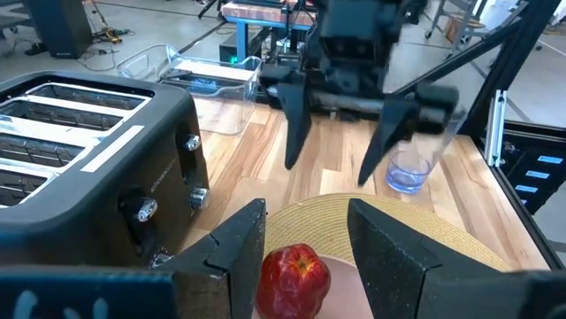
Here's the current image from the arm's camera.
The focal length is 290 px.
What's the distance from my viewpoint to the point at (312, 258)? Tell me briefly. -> Along the camera's viewing axis, the point at (312, 258) is 26.6 cm out.
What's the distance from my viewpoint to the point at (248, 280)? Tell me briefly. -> Along the camera's viewing axis, the point at (248, 280) is 7.5 cm out.
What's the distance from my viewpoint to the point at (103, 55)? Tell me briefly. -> Along the camera's viewing axis, the point at (103, 55) is 321.2 cm out.
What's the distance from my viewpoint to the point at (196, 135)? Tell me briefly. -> Along the camera's viewing axis, the point at (196, 135) is 35.2 cm out.
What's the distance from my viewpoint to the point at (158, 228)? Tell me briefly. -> Along the camera's viewing axis, the point at (158, 228) is 29.3 cm out.
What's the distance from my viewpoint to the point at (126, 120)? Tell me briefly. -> Along the camera's viewing axis, the point at (126, 120) is 28.6 cm out.
